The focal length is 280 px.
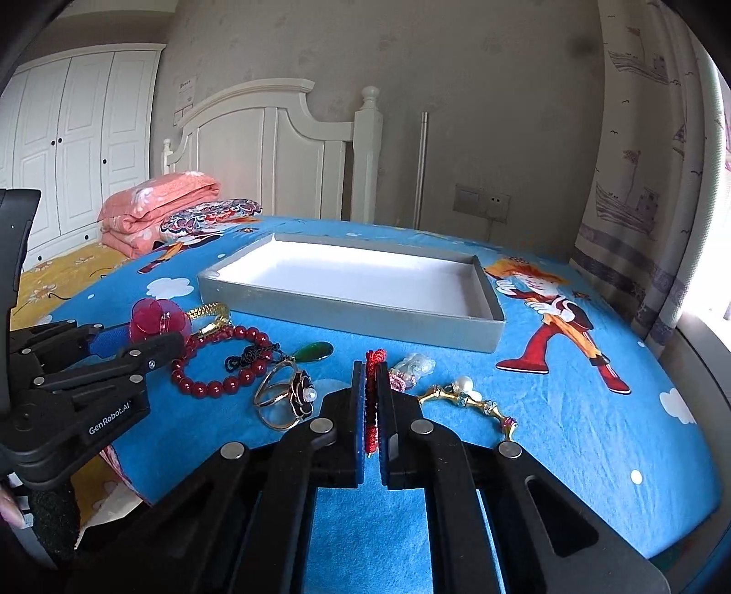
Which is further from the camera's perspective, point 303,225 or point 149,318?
point 303,225

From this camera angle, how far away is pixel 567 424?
5.93 inches

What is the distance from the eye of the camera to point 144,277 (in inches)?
12.63

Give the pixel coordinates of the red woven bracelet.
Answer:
(373, 392)

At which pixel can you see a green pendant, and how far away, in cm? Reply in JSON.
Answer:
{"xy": [313, 352], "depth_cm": 21.0}

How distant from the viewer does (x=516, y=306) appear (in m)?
0.310

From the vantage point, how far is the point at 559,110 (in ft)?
1.813

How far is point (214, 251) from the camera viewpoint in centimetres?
41.8

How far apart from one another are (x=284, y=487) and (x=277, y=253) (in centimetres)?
37.0

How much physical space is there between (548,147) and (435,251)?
0.657 metres

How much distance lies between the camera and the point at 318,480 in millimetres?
57

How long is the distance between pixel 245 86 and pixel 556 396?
1.402m

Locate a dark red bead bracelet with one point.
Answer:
(219, 365)

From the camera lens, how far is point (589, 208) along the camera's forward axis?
47.5cm

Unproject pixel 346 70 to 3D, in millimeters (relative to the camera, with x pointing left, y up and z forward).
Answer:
(78, 853, 778)

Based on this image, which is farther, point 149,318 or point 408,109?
point 408,109

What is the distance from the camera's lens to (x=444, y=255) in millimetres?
364

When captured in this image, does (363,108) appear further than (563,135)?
Yes

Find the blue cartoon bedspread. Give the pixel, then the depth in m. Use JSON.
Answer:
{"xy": [570, 411], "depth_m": 0.161}

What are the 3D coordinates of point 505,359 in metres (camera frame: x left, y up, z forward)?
(-0.119, -0.049, 0.220)

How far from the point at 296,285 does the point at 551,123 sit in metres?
0.865
